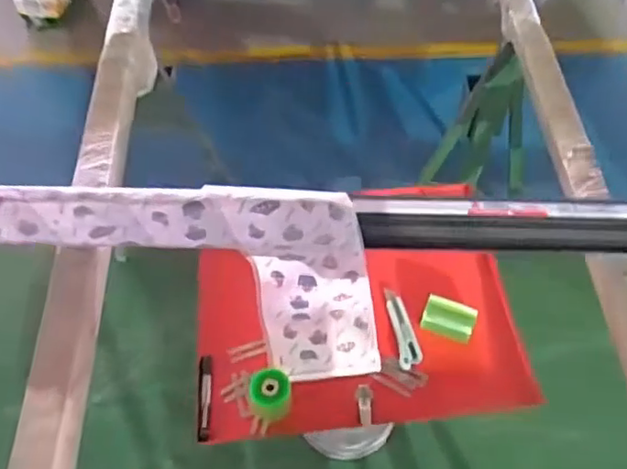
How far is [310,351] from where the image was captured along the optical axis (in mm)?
954

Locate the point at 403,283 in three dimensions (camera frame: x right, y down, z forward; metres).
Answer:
(0.174, 0.094, 1.125)

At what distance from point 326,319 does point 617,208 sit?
45.2 centimetres

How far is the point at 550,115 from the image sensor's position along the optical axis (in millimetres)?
1046

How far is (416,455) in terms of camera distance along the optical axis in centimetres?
157.2

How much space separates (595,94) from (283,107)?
1.238m

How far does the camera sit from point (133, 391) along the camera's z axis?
1.699 m

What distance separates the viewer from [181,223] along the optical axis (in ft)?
2.623

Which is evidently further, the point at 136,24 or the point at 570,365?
the point at 570,365

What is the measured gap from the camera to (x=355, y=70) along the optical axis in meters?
2.618

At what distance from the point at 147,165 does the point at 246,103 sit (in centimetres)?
123.5

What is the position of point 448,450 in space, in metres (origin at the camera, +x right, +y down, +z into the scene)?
(0.365, 0.583, 1.581)

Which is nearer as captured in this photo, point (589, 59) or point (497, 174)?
point (497, 174)

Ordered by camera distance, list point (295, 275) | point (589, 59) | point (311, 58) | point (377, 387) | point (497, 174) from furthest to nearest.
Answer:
point (311, 58) → point (589, 59) → point (497, 174) → point (377, 387) → point (295, 275)

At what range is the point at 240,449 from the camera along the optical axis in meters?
1.634

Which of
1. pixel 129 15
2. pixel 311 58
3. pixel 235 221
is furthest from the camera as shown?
pixel 311 58

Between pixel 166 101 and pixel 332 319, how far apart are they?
2.654 ft

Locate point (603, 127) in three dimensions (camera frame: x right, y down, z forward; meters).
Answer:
(1.084, -0.399, 2.188)

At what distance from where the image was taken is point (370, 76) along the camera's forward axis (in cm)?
259.0

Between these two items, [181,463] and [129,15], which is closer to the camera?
[129,15]

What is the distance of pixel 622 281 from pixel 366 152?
1187 mm

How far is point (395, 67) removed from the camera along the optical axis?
2568 mm

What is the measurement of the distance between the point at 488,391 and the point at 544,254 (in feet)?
2.431
